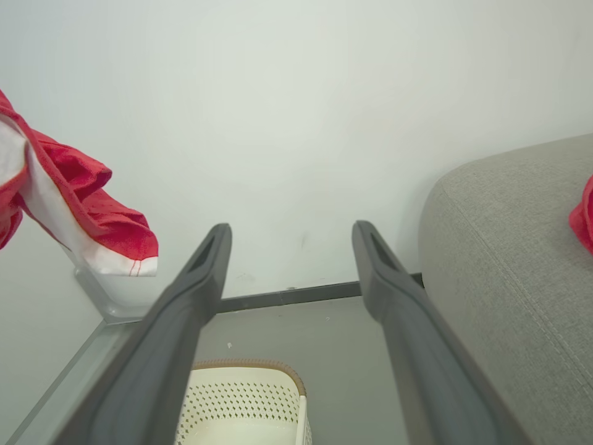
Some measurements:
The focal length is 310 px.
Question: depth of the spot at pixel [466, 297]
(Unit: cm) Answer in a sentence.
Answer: The depth of the spot at pixel [466, 297] is 35.4 centimetres.

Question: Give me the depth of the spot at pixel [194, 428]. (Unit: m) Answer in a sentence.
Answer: In camera coordinates, the spot at pixel [194, 428] has a depth of 0.549 metres.

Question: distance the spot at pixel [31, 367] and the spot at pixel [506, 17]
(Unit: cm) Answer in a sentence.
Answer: The direct distance between the spot at pixel [31, 367] and the spot at pixel [506, 17] works out to 104.6 centimetres.

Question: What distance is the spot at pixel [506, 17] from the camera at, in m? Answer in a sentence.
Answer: The range from the camera to the spot at pixel [506, 17] is 0.430 metres.

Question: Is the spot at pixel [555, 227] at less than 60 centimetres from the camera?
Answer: Yes.

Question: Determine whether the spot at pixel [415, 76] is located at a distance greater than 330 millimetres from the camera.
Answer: Yes.

